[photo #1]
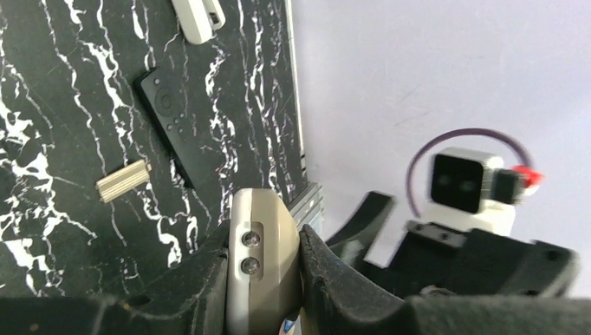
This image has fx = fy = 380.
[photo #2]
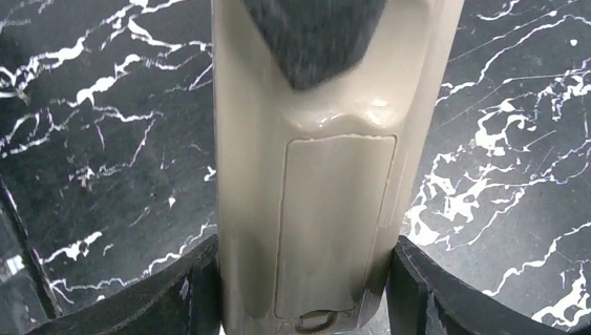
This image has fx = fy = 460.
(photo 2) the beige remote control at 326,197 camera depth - 0.097 m
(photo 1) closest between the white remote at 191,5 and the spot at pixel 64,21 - the spot at pixel 64,21
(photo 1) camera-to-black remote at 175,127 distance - 0.420 m
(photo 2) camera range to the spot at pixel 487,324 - 0.070 m
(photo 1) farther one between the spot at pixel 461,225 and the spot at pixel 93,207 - the spot at pixel 93,207
